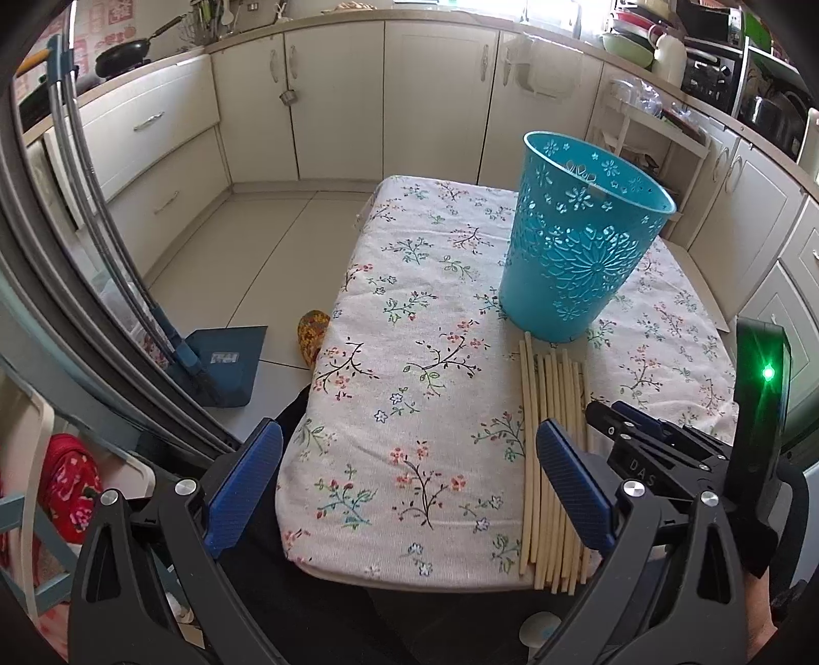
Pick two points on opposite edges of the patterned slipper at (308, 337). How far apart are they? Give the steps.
True span ~ 12.1 cm
Endpoints: (303, 357), (317, 310)
Span in the image = sqrt((317 - 303)**2 + (357 - 310)**2) = 49 px
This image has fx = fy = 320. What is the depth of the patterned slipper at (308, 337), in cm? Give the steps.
Distance from the camera = focal length * true span / span in the image = 320 * 12.1 / 49 = 79.0 cm
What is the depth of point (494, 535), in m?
0.166
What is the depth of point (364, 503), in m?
0.178
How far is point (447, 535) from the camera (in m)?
0.167
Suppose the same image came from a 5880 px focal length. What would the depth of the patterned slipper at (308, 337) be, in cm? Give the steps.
Distance from the camera = focal length * true span / span in the image = 5880 * 12.1 / 49 = 1452.0 cm
